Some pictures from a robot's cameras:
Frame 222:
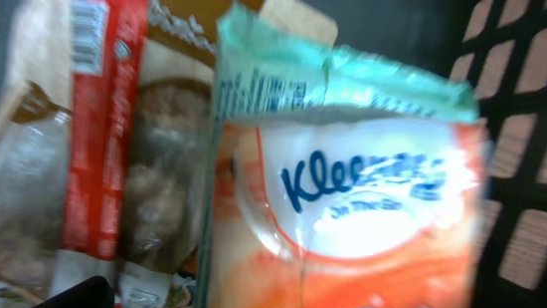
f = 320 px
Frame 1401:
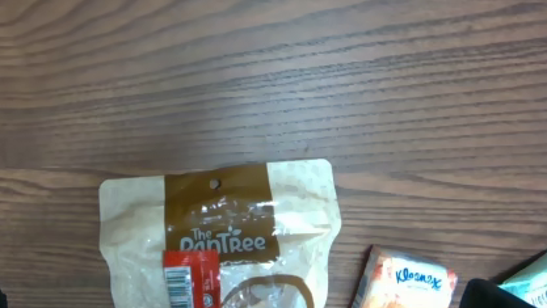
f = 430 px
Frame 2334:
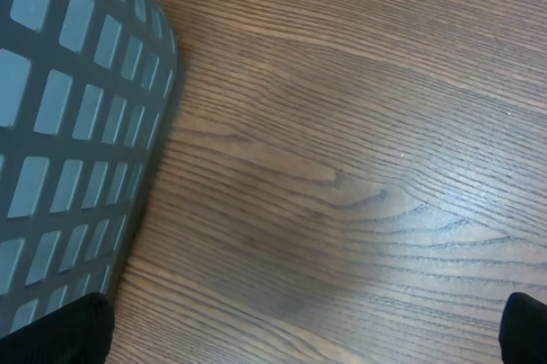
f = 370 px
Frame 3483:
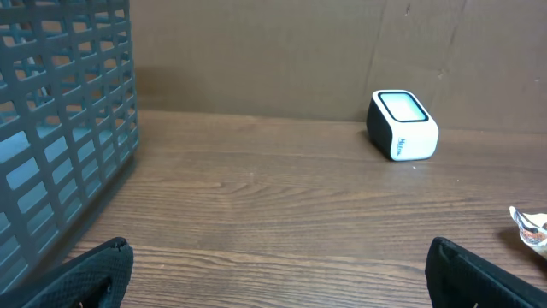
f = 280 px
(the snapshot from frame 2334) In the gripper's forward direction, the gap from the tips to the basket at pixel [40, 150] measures 7 cm.
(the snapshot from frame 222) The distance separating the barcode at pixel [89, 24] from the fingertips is 14 cm.
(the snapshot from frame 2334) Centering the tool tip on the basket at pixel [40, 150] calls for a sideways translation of 11 cm to the left.
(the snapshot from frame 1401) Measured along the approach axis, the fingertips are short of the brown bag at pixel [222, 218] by 15 cm.
